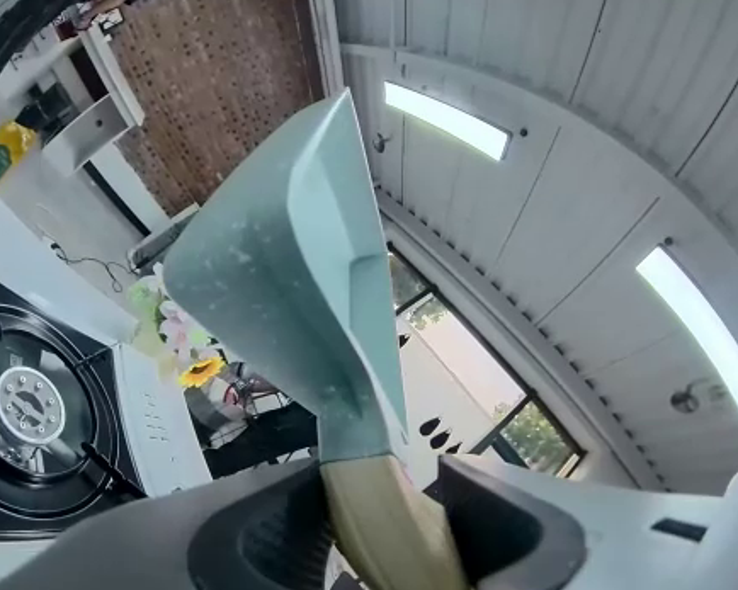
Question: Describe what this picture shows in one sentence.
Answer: A gripper holds a teal spatula with a wooden handle in a room with a gas stove at the left, artificial flowers, a window and a white ceiling with bright lights.

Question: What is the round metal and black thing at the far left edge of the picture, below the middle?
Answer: It is a burner on a gas stove.

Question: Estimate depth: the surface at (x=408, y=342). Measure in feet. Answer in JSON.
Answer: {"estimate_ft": 9.6}

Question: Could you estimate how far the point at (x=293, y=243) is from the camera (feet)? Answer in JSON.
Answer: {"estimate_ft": 0.2}

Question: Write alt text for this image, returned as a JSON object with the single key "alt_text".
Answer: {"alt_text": "Wide-angle view of a gripper holding up a teal spatula beside a gas stove, with flowers, a window and ceiling lights behind it."}

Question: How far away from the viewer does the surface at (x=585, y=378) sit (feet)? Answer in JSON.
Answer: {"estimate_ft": 6.7}

